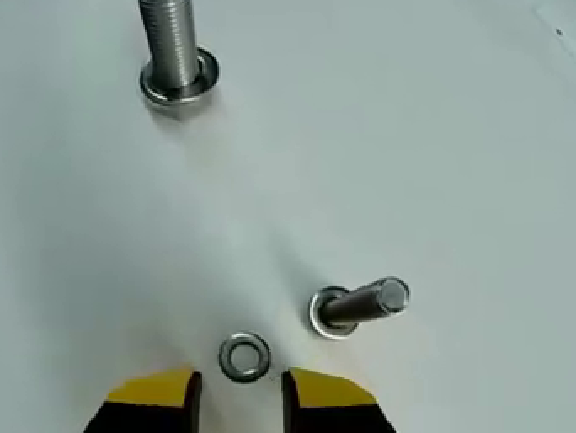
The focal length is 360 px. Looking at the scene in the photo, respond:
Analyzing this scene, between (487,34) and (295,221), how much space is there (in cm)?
23.0

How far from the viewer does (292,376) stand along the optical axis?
10.4 centimetres

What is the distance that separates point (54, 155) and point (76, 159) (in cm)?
1.3

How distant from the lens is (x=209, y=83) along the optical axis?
0.480 ft

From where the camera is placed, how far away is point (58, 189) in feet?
0.442

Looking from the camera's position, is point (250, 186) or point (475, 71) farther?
point (475, 71)

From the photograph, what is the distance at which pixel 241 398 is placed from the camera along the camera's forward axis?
0.391ft

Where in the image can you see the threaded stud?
[170,39]

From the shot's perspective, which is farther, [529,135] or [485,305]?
[529,135]

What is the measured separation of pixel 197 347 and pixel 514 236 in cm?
16.4

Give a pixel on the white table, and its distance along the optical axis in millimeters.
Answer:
[423, 66], 193 millimeters

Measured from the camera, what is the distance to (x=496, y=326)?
0.144m

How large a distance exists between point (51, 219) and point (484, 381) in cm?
20.9

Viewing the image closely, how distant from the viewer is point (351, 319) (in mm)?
104

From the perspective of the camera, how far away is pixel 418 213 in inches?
6.16

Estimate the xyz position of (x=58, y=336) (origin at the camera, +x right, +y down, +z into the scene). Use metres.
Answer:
(-0.090, 0.049, 0.114)

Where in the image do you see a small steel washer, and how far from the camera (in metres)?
[245, 358], 0.125 metres

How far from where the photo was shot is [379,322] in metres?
0.137

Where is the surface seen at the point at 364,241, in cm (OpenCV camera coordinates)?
(3.2, 1.0, 14.8)

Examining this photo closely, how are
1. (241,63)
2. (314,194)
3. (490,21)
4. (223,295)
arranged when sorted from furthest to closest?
(490,21) > (241,63) > (314,194) > (223,295)
